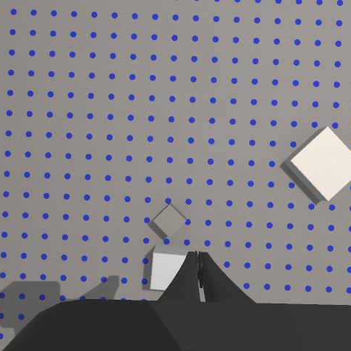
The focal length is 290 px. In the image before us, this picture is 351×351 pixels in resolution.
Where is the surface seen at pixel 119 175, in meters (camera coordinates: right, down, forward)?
(-0.084, 0.001, 0.444)

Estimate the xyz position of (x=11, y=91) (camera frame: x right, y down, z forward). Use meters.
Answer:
(-0.249, -0.128, 0.448)

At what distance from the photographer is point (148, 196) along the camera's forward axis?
0.443 metres

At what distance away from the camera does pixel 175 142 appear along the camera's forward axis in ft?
1.450

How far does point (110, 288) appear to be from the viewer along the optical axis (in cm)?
44.4

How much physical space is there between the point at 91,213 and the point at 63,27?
11.15 inches

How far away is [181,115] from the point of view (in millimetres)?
442

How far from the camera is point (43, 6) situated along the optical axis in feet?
1.466

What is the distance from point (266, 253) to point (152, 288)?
0.176 metres

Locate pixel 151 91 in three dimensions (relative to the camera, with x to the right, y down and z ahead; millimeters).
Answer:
(-37, -126, 443)

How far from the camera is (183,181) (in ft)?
1.448

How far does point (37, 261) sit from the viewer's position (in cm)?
44.6

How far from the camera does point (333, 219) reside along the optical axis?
436 millimetres

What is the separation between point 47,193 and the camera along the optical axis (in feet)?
1.463

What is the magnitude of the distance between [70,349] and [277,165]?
0.428 m

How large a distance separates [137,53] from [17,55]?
0.182m
